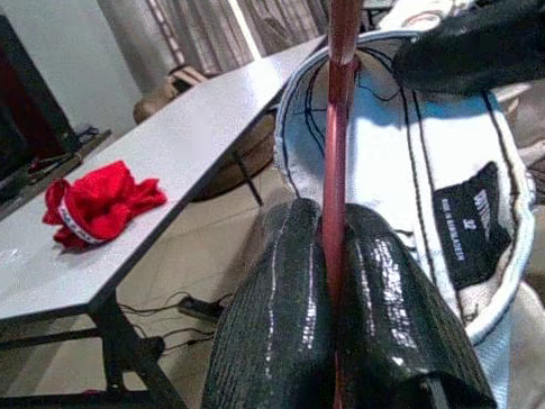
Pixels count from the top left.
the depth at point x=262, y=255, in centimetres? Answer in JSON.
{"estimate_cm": 7.7}
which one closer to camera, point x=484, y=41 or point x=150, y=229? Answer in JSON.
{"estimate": "point x=484, y=41"}
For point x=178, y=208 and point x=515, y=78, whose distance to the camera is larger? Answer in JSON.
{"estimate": "point x=178, y=208"}
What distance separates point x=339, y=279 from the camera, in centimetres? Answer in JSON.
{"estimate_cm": 7.7}
